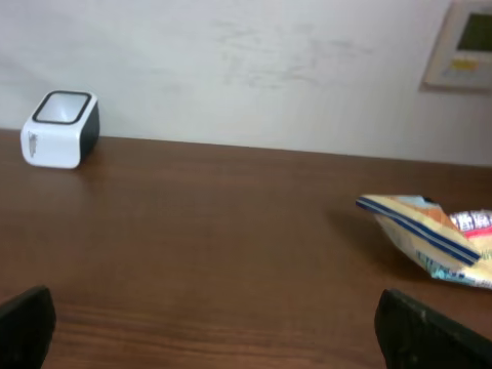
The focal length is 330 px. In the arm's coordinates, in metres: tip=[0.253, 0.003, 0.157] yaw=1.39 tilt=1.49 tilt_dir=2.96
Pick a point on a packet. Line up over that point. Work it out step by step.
Packet: at (452, 251)
Where the gripper would land: below the picture
Error right in the picture ≈ 0.213 m
Error up in the picture ≈ 0.159 m
Picture right, in the arm's axes = (cos(yaw), sin(yaw)) = (cos(1.39), sin(1.39)) = (0.180, 0.984)
Picture up, in the arm's axes = (-sin(yaw), cos(yaw)) = (-0.984, 0.180)
Move = error right * picture right + error up * picture up = 0.213 * (0.180, 0.984) + 0.159 * (-0.984, 0.180) = (-0.118, 0.238) m
New position = tip + move = (0.253, 0.003) + (-0.118, 0.238) = (0.135, 0.241) m
Distance to move = sqrt((-0.118)^2 + 0.238^2) = 0.266 m
Lined up to begin with (within 0.02 m)? 0.266 >= 0.02, so no
